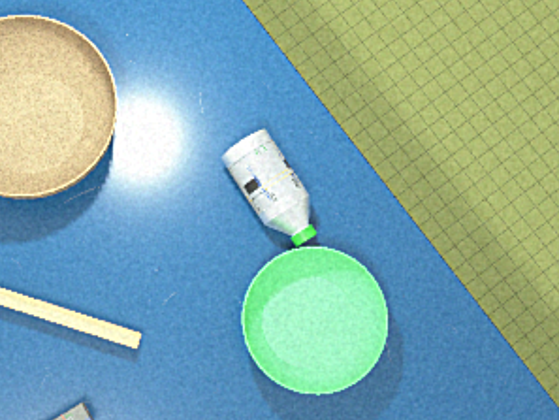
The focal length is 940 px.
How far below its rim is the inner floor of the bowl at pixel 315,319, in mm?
49
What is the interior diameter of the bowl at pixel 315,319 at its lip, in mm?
169
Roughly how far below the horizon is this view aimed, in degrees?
77
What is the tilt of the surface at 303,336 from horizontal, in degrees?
0
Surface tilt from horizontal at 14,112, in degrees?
0
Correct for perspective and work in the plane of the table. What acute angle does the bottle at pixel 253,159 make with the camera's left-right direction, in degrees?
56
